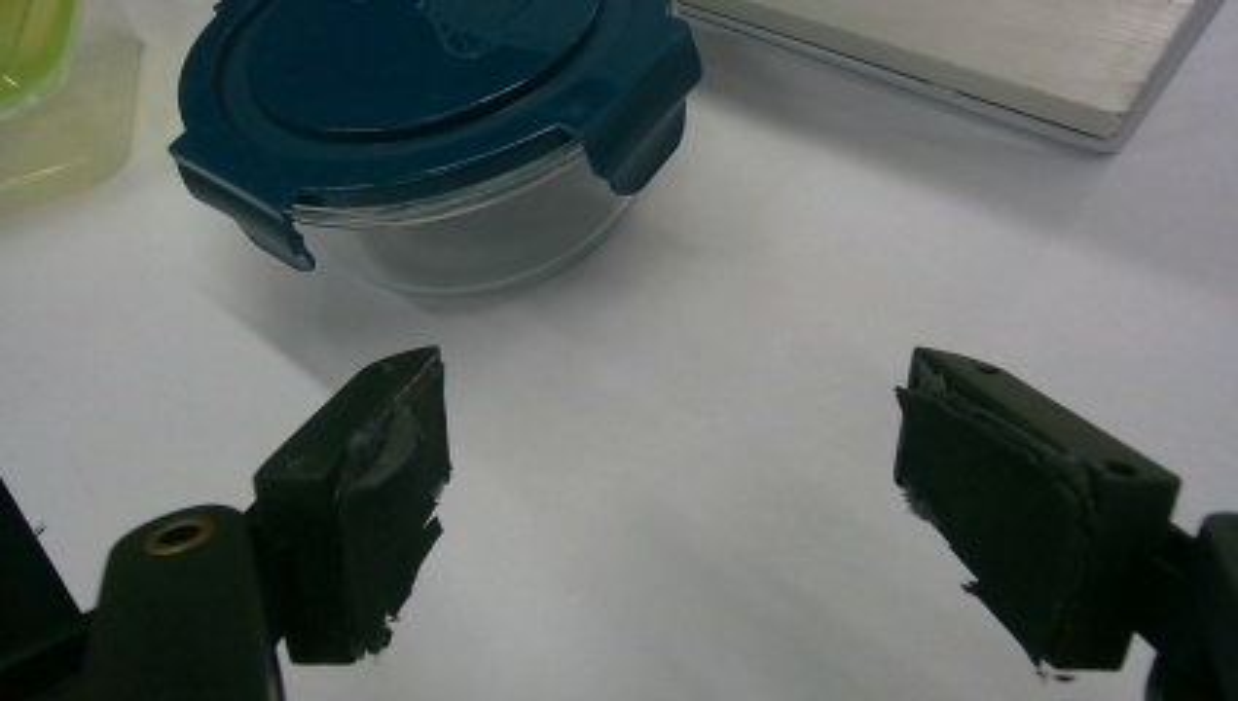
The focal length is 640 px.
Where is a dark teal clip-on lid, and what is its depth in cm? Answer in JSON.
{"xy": [363, 103], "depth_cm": 16.4}
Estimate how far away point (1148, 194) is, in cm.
20.2
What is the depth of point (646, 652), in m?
0.15
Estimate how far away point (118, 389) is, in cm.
21.3
